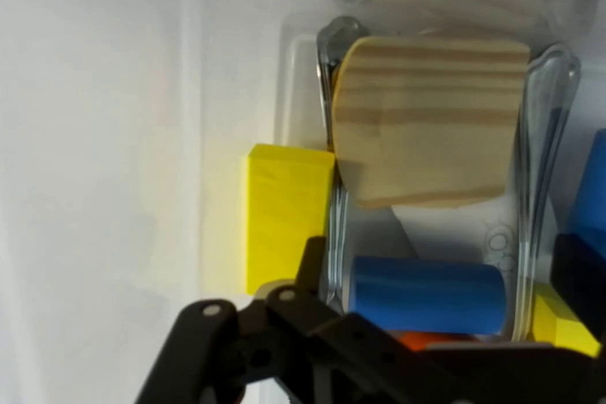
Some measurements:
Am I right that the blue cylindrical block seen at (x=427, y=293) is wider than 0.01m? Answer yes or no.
yes
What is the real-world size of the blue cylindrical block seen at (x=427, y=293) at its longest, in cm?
6.1cm
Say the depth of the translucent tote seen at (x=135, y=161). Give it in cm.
16.8cm
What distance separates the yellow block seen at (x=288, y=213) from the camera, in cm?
15.5cm
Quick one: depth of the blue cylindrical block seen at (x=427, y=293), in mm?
166mm
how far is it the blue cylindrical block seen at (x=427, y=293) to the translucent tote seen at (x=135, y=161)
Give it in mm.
126mm
